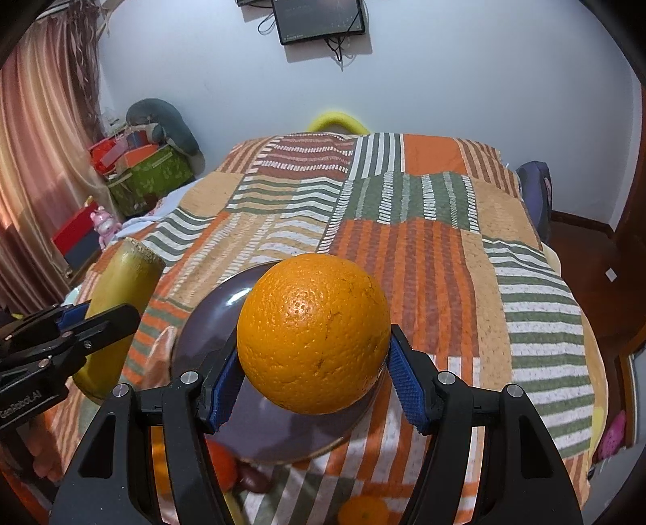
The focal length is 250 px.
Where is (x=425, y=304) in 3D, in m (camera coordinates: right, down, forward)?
(0.105, 0.035, 0.222)

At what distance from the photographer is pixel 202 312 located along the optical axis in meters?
0.24

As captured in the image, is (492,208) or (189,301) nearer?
(189,301)

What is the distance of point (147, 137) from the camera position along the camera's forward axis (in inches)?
44.42

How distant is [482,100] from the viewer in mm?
791

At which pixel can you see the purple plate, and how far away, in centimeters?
[210,319], 23.6 centimeters

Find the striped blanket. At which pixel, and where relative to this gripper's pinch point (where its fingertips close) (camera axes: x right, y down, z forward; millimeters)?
(444, 250), offset (151, -56, 139)

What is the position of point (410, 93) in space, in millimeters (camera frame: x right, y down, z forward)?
(446, -821, 903)

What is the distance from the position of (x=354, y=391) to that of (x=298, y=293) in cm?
4.0

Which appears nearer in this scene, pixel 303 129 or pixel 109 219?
pixel 109 219

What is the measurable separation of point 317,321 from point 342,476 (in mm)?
149

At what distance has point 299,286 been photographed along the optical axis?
0.264 feet

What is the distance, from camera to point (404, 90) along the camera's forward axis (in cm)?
90.0

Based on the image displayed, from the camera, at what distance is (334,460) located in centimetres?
14.1

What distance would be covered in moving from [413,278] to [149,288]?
235mm

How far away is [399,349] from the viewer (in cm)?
8.9

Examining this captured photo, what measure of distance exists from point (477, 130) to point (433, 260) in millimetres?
1154

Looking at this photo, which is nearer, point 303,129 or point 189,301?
point 189,301

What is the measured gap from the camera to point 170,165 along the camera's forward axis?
128.6cm
